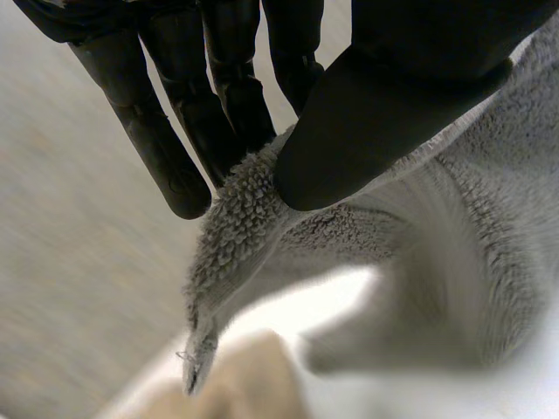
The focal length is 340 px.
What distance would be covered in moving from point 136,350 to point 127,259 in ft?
0.537

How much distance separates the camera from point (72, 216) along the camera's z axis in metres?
0.560

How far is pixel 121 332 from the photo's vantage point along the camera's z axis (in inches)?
23.44

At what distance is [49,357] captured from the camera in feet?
1.808

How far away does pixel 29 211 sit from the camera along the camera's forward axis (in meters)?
0.535

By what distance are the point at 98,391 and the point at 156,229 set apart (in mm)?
293

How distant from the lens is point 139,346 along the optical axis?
1.993 feet

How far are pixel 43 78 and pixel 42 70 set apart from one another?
0.012 m

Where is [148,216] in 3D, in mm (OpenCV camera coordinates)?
(-236, 6, 609)

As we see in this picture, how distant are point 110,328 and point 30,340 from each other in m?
0.115

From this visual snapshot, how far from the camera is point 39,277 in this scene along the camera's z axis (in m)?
0.543

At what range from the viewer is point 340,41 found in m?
0.738

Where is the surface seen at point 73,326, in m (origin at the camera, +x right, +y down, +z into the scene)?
(-0.343, 0.189, 0.565)

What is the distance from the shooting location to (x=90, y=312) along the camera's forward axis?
0.575m

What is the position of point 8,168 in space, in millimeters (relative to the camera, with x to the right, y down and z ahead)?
(-418, -67, 522)

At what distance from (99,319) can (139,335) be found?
0.243 ft

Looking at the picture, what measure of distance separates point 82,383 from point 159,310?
166 millimetres

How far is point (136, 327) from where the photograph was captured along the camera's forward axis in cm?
60.5
